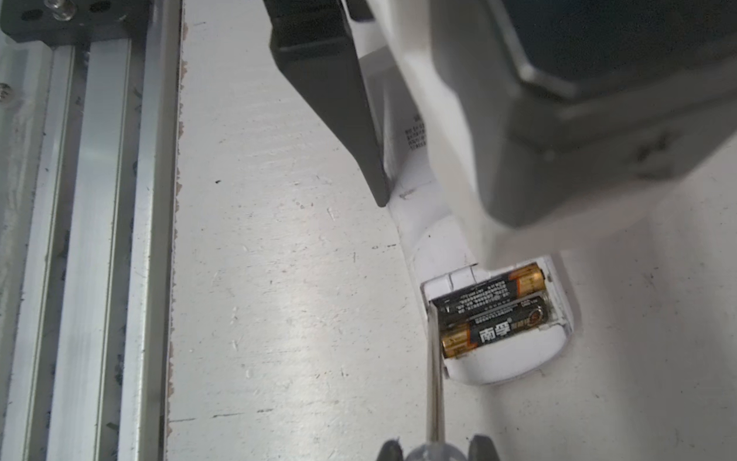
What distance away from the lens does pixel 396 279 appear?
0.560 feet

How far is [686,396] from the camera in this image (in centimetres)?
13.7

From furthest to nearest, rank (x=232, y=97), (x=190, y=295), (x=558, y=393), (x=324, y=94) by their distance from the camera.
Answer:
(x=232, y=97) > (x=190, y=295) > (x=558, y=393) > (x=324, y=94)

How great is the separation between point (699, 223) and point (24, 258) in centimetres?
30.6

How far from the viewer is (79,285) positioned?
19.6cm

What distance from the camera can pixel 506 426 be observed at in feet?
0.48

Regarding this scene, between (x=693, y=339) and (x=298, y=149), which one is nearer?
(x=693, y=339)

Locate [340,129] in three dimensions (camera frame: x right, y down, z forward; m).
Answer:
(-0.007, -0.031, 0.134)

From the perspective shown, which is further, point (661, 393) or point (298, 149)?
point (298, 149)

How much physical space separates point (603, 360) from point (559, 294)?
3.6 cm

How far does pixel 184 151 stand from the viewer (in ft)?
0.68

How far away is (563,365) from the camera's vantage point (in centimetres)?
14.9

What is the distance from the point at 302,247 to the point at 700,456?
0.18 m

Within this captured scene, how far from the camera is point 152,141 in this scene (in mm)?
212

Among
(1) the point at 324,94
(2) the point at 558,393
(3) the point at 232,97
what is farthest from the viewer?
(3) the point at 232,97

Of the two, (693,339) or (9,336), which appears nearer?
(693,339)

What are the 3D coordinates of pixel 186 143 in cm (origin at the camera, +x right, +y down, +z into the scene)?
(-8.8, -4.0, 21.0)

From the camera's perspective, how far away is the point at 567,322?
13.8cm

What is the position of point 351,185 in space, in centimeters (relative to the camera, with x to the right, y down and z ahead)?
(-0.5, -1.9, 18.7)

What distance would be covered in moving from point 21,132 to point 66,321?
0.10 metres

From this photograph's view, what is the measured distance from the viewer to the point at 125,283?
194 mm

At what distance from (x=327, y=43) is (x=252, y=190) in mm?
99

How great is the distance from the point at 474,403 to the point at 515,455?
0.02m
